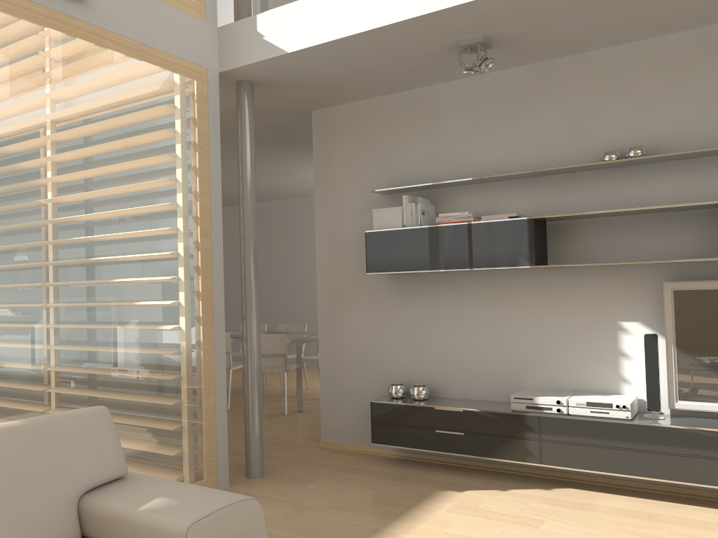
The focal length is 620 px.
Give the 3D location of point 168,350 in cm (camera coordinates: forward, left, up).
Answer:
(364, 111, -48)

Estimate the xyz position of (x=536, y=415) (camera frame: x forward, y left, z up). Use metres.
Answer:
(3.77, -1.07, -0.89)

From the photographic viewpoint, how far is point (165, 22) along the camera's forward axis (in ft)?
12.2

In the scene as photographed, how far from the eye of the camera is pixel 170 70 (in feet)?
12.3

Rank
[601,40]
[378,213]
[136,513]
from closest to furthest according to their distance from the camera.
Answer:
[136,513] < [601,40] < [378,213]

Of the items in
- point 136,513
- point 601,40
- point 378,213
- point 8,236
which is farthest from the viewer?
point 378,213

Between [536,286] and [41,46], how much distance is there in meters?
3.15

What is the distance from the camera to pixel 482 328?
4.27 m

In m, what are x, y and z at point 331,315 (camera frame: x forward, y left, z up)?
(4.93, 0.22, -0.37)

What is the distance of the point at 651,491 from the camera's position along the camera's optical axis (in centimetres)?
367

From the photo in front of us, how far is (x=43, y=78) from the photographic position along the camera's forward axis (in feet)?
10.0

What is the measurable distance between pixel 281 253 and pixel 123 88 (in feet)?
21.8

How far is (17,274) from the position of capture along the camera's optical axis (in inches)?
114

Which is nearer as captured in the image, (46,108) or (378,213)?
(46,108)

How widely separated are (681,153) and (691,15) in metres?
0.75

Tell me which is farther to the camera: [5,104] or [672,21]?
[672,21]

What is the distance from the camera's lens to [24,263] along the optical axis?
293 cm

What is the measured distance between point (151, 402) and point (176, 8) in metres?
2.37

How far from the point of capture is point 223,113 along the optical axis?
502 cm

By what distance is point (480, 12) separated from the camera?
329cm

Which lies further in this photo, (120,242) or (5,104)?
(120,242)

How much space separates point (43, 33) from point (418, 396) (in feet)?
10.2

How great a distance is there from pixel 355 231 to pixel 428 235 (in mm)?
821
